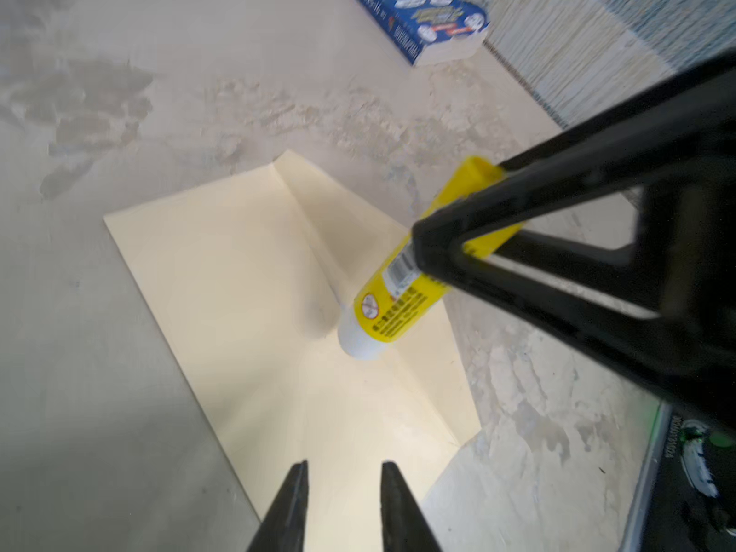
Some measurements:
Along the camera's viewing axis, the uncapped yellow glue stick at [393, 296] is 11.6 cm out.
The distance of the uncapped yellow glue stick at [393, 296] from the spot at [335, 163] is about 16.8 cm.
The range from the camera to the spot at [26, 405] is 12.4 cm.
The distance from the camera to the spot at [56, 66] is 18.6 cm.
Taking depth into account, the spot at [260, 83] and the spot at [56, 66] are 13.4 cm apart.
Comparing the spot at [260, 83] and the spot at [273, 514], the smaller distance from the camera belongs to the spot at [273, 514].
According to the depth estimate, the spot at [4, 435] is 11.8 cm from the camera.
